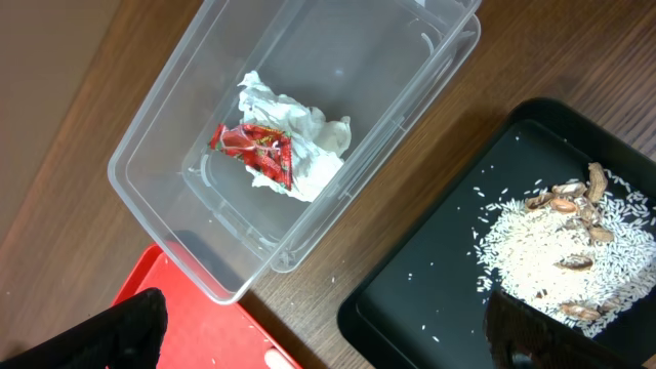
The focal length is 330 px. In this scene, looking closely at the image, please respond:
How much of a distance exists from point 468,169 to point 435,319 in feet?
0.480

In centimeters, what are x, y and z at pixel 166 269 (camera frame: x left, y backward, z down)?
(20.1, -42.0, 10.8)

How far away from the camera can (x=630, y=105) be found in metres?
0.268

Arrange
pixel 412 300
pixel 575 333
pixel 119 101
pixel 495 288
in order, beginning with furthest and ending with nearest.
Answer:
pixel 119 101 → pixel 412 300 → pixel 495 288 → pixel 575 333

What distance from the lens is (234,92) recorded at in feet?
1.236

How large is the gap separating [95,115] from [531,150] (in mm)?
533

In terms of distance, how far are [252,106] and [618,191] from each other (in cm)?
33.4

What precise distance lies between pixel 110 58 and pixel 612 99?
0.567 metres

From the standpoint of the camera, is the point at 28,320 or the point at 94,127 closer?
the point at 94,127

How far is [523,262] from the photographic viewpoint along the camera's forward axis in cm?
29.1

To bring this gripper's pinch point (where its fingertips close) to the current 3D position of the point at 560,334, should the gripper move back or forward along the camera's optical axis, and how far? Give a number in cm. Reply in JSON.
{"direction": "back", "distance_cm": 2.8}

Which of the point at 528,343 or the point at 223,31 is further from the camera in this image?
the point at 223,31

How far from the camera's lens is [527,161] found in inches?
11.46

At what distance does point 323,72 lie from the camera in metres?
0.349

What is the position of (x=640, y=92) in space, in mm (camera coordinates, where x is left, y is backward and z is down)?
(-254, -266, -73)

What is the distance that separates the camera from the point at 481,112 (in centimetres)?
30.4

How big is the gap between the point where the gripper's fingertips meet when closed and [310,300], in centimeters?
28.3

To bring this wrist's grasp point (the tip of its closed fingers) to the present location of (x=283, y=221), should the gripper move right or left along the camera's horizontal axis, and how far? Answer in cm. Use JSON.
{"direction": "left", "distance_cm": 4.5}

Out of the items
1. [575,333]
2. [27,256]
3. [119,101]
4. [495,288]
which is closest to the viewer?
[575,333]

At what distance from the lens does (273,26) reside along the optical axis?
0.361 meters

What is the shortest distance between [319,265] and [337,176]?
0.143 m

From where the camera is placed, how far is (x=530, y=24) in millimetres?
290

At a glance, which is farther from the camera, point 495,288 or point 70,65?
point 70,65

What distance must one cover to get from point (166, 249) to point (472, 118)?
11.83 inches

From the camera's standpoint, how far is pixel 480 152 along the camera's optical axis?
11.75 inches

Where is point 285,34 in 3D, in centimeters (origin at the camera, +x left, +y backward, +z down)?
(4.3, -36.2, -16.3)

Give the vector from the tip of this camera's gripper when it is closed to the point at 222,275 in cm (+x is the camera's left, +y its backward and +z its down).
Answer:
(9.3, -20.8, 4.8)
